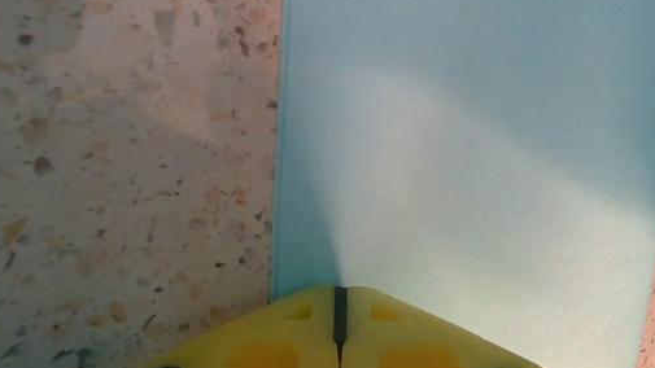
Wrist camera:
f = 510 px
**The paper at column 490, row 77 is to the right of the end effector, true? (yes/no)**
yes

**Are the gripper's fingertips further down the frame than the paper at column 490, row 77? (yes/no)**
yes

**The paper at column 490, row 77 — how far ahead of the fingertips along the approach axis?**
0.026 m

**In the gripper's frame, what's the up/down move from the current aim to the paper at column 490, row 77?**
up: 0.037 m

